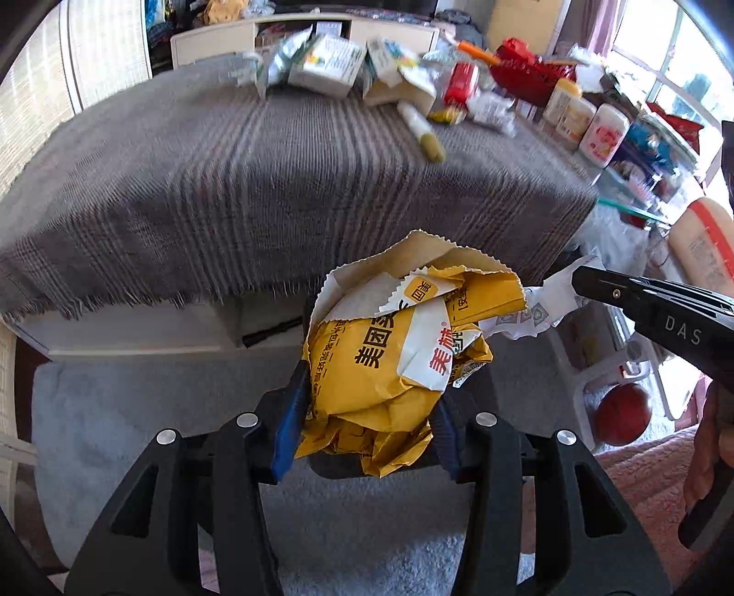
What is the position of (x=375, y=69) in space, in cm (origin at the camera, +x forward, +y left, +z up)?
(21.9, -0.8, 22.9)

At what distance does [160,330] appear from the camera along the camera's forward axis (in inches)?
15.62

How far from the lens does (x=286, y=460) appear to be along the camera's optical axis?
0.224 feet

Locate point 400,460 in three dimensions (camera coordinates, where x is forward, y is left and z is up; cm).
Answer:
(9.5, -1.2, -6.3)

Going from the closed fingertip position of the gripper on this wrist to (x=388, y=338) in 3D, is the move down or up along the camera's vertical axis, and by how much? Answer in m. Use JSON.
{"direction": "up", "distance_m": 0.019}

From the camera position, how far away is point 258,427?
7.0cm

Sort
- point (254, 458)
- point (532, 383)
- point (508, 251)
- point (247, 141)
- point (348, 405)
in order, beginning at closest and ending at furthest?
point (254, 458) < point (348, 405) < point (247, 141) < point (508, 251) < point (532, 383)

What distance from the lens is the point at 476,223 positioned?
0.249 m

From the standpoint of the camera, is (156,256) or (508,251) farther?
(508,251)

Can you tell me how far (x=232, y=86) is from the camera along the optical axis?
10.26 inches

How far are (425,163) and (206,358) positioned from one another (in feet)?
1.538

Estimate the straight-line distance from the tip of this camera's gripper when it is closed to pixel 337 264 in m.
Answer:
0.151

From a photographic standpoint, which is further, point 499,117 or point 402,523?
point 402,523

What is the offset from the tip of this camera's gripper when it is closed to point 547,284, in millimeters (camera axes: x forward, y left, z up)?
(32, -122, 42)

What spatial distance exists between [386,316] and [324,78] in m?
0.255

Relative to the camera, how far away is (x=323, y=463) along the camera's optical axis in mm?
213

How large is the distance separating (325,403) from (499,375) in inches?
20.78

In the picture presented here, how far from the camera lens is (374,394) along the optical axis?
0.087 metres

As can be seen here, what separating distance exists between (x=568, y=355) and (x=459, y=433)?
26.81 inches

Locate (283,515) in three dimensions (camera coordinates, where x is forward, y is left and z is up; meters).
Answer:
(0.341, 0.136, -0.357)

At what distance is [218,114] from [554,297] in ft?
1.075

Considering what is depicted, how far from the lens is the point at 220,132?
0.186 meters

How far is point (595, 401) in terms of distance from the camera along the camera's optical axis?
493 mm

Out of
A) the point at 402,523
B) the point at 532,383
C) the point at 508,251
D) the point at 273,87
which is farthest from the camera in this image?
the point at 532,383

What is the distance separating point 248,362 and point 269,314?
9.4 centimetres

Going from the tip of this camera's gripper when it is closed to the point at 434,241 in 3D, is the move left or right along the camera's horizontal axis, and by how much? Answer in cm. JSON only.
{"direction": "right", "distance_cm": 2.9}

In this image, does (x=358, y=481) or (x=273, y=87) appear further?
(x=358, y=481)
